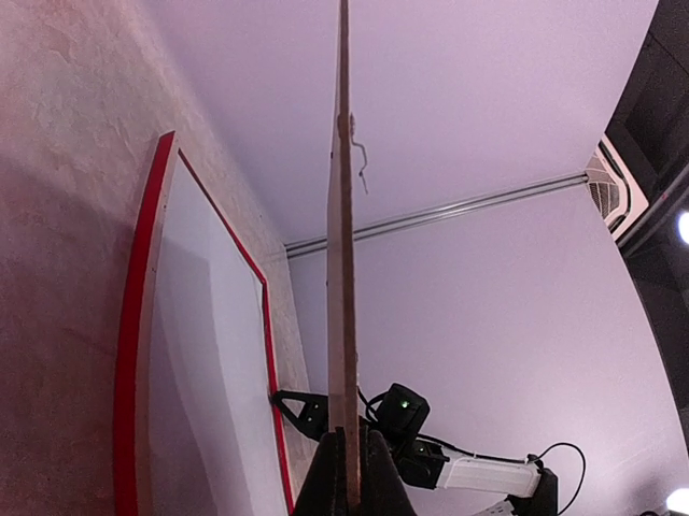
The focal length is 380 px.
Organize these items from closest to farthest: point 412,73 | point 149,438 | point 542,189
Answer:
point 149,438 < point 412,73 < point 542,189

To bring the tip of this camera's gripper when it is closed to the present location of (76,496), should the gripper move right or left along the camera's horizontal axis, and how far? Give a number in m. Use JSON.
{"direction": "left", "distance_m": 0.157}

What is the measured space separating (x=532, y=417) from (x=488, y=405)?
12.3cm

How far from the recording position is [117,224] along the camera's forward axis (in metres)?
0.280

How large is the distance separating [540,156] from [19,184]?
3.482 feet

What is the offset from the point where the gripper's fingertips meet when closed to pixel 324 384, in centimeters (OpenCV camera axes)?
(-5.2, 25.6, 80.0)

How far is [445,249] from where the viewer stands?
40.07 inches

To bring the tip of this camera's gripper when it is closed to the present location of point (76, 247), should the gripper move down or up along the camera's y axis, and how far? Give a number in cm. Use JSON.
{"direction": "up", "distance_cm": 5.8}

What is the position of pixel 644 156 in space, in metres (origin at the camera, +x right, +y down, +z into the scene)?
(2.468, -0.847, 2.385)

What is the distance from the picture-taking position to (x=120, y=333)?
9.84 inches

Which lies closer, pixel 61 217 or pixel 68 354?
pixel 68 354

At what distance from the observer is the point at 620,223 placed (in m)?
2.451

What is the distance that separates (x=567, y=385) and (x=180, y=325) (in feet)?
3.012

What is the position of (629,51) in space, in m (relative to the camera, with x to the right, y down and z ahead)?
(0.633, -0.464, 0.591)

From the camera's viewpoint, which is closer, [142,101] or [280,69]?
[142,101]

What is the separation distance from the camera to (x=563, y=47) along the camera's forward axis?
0.583 meters

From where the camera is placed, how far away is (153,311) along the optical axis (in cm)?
30.3

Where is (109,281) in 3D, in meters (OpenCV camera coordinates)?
(-0.181, 0.017, 0.252)

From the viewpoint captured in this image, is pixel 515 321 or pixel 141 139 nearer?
pixel 141 139

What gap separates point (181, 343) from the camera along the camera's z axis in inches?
13.31

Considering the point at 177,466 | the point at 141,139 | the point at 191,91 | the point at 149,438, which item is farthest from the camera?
the point at 191,91

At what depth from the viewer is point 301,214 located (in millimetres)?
926

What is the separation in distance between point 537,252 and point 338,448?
1.052m

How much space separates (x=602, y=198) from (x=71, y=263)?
333.6 centimetres

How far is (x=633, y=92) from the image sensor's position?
7.723 ft

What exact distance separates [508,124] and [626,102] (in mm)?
2811

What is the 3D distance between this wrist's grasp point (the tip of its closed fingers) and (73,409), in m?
0.191
